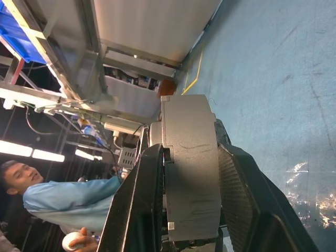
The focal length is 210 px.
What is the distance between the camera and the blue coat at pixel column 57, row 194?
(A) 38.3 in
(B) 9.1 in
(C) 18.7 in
(A) 38.3 in
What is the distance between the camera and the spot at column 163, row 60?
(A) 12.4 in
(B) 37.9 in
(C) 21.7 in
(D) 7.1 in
(B) 37.9 in
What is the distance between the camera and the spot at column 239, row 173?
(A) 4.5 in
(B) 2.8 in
(B) 2.8 in
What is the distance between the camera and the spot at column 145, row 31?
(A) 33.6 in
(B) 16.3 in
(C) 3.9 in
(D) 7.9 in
(A) 33.6 in
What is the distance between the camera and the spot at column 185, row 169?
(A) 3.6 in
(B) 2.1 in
(A) 3.6 in
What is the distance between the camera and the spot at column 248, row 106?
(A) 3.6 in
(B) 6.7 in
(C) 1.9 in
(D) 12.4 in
(D) 12.4 in
